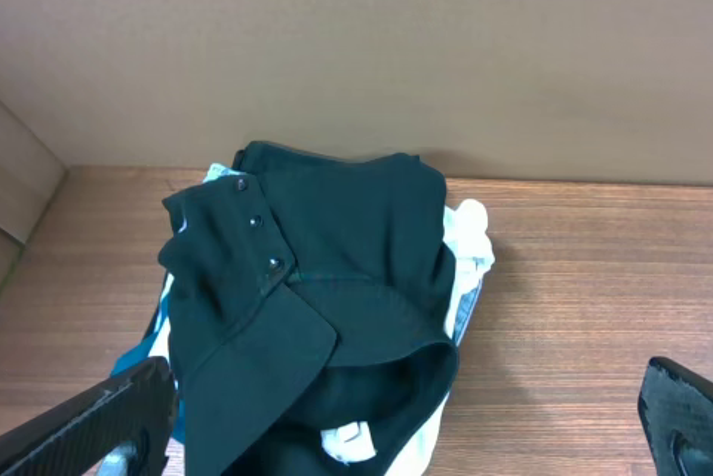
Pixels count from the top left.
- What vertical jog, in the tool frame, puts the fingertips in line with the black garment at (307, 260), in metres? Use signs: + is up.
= -0.099
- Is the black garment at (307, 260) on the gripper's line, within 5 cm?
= no
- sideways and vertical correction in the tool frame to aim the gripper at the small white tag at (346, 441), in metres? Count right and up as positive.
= (-0.039, -0.185)
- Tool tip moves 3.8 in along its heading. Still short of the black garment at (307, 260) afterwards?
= yes
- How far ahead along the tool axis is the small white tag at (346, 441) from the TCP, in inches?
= 5.2
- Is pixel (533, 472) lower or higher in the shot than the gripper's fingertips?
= lower
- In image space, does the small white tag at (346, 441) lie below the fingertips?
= yes
